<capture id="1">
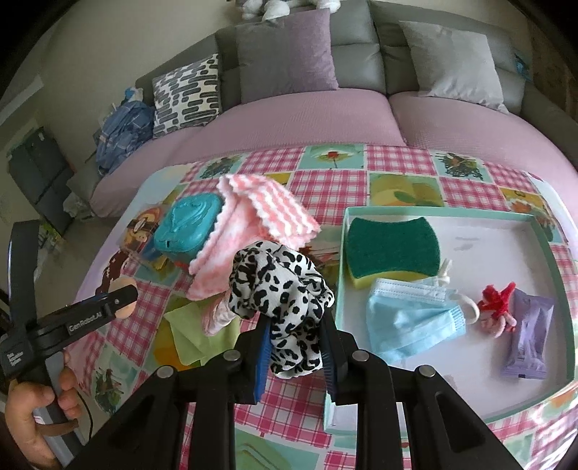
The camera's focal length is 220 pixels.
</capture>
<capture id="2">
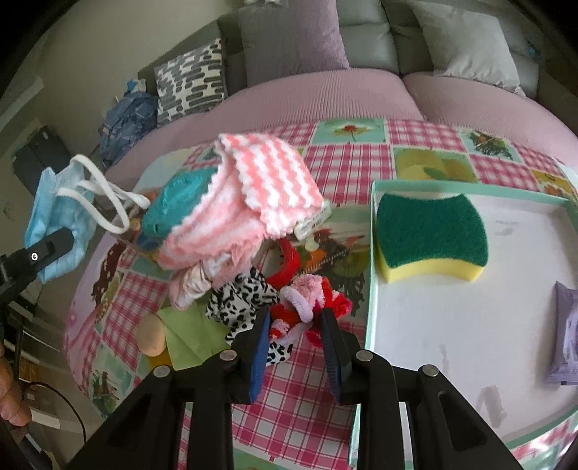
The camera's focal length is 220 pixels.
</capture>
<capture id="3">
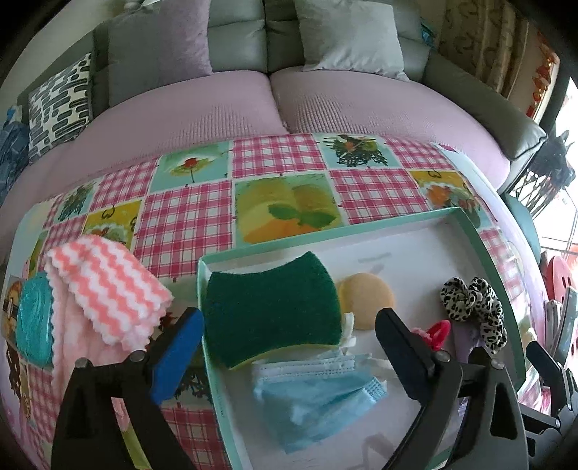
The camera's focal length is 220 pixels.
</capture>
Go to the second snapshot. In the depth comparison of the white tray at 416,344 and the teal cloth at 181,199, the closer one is the white tray.
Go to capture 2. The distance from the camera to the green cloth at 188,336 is 18.4 centimetres.
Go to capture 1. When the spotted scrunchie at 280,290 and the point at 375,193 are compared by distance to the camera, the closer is the spotted scrunchie at 280,290.
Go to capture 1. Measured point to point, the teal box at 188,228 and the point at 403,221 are 23.7 centimetres apart.
